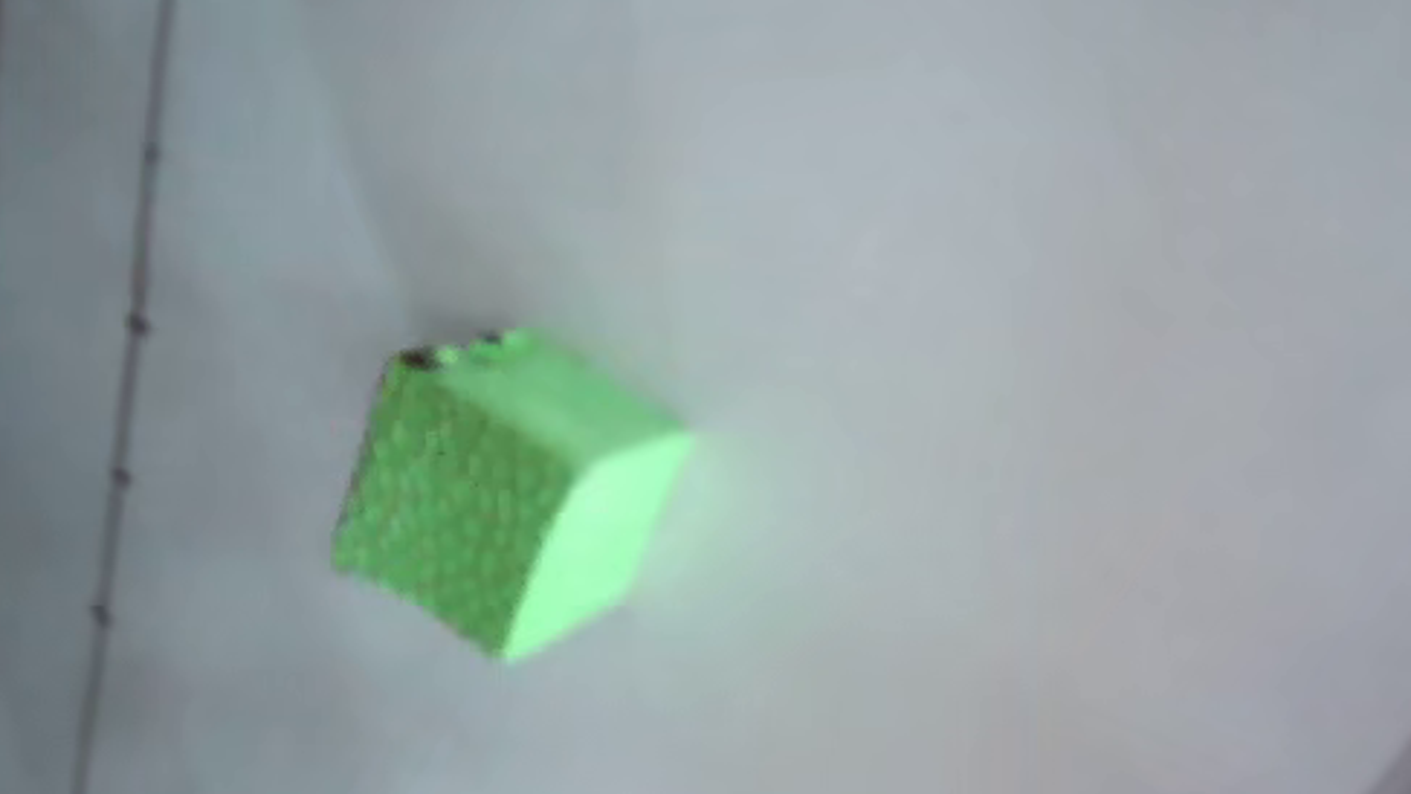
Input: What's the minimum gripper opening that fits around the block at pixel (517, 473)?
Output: Maybe 4.4 cm.
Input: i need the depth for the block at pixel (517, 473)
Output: Roughly 12.4 cm.
